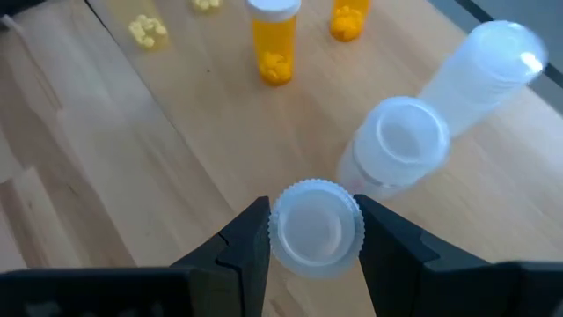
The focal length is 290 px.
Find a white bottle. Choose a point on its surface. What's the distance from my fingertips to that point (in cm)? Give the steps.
Where the fingertips would meet: at (315, 207), depth ~ 10.9 cm
White bottle: at (316, 228), depth ~ 9.1 cm
Forward = object depth - fingertip depth = 9.1 - 10.9 = -1.8 cm
Right of the fingertips ~ -0.1 cm
Down from the fingertips ~ 0.4 cm
Straight-line distance = sqrt(forward**2 + right**2 + down**2) = sqrt((-1.8)**2 + (-0.1)**2 + 0.4**2) = 1.8 cm
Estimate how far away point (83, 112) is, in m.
0.338
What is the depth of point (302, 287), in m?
0.144
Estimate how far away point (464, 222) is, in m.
0.156
